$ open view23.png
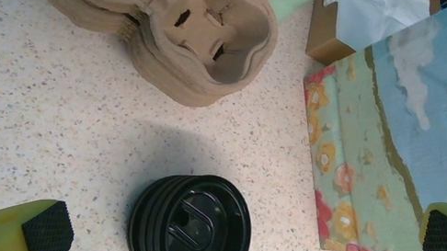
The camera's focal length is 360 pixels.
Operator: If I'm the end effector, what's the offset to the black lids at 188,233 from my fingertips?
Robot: The fingertips need to go 4.5cm to the left, 16.7cm down and 13.9cm forward.
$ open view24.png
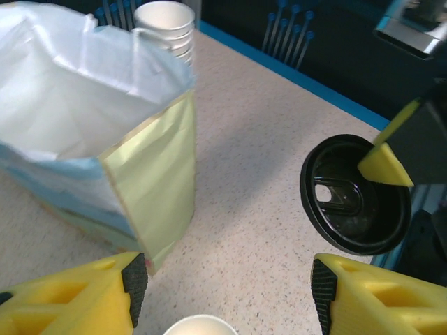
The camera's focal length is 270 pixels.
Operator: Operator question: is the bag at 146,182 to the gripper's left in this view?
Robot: Yep.
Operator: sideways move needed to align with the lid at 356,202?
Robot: From here, 10.1cm to the right.
